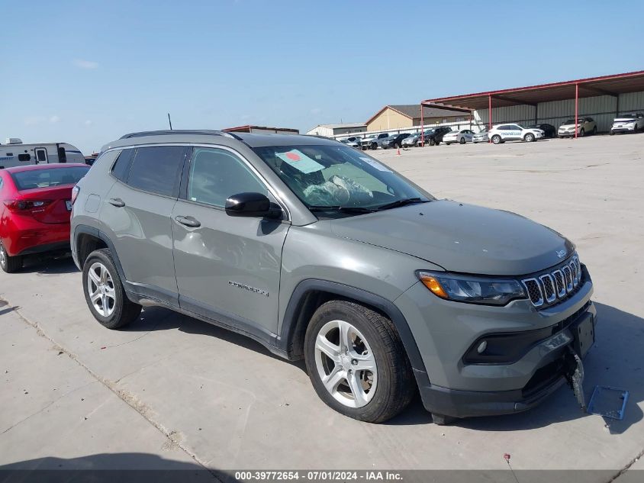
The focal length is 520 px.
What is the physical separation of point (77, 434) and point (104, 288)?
195 cm

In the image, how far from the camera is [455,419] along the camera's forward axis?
3.14 meters

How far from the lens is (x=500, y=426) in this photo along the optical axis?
3075 millimetres

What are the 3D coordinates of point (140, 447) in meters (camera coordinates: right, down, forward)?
(-1.09, 1.23, 3.09)

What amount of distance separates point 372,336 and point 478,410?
0.69 meters

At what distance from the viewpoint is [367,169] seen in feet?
14.1

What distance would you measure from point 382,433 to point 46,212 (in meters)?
6.22

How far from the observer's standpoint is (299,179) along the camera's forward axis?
3.71 meters

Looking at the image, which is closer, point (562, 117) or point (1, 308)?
point (1, 308)

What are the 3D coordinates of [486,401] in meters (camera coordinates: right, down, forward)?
(0.88, 0.86, 2.78)

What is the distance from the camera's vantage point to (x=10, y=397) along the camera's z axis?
384cm

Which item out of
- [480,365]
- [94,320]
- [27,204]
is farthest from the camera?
[27,204]

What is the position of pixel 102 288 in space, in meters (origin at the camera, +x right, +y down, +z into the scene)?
(-2.12, 0.46, 5.00)

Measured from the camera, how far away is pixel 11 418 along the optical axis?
354 centimetres

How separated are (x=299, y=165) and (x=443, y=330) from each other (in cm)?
172

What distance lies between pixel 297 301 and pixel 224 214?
0.94 meters

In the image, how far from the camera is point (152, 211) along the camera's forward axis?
431 cm

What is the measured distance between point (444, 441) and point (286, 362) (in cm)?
151

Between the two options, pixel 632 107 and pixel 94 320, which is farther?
pixel 632 107

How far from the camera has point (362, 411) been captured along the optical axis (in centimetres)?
314

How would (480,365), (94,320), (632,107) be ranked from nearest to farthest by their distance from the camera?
(480,365) → (94,320) → (632,107)

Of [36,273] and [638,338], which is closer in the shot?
[638,338]

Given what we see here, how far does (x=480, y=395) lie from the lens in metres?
2.77
